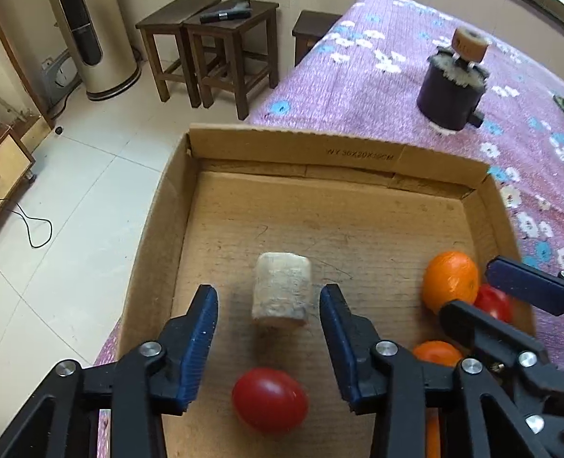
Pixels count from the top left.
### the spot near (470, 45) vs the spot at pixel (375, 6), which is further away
the spot at pixel (375, 6)

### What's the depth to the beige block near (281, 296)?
about 12.3 cm

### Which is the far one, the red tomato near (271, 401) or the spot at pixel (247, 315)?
the spot at pixel (247, 315)

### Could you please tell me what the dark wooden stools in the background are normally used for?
They are normally used for sitting on.

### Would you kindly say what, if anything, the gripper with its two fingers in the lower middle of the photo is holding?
Nothing, its fingers are open.

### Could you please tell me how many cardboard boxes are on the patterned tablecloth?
One cardboard box.

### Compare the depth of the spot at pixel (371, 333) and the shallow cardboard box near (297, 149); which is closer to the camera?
the spot at pixel (371, 333)

